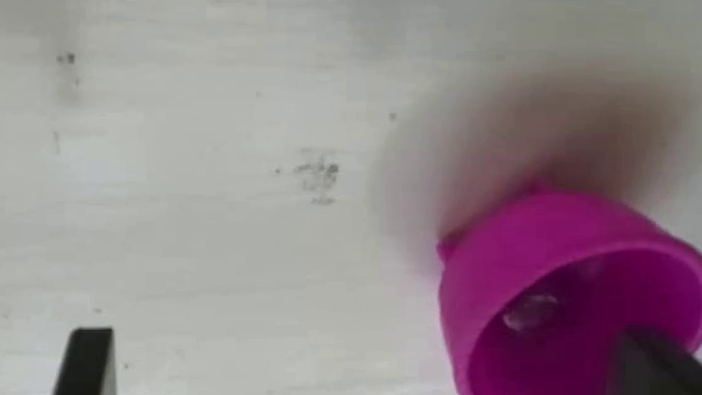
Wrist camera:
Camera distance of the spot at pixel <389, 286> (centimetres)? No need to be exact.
23 cm.
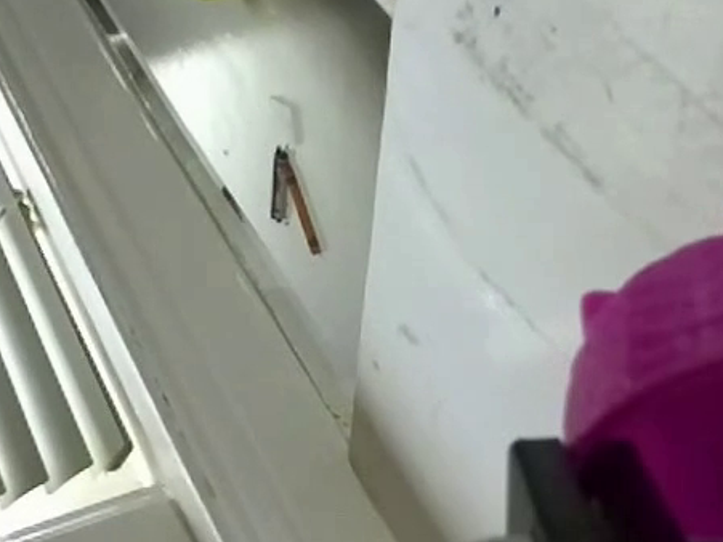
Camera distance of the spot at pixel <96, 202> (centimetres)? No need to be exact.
58 cm.
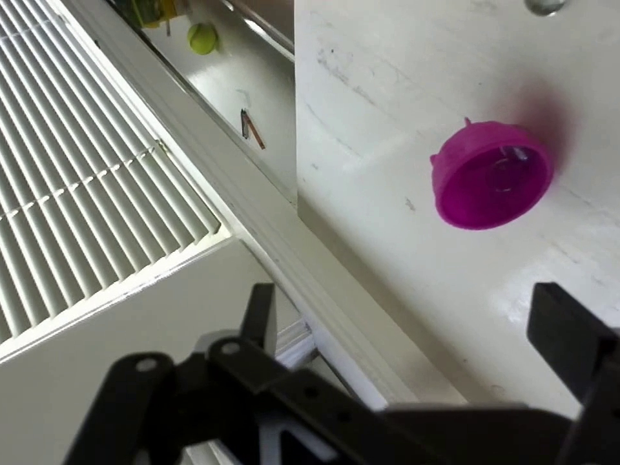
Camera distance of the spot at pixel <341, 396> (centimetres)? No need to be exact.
9 cm.
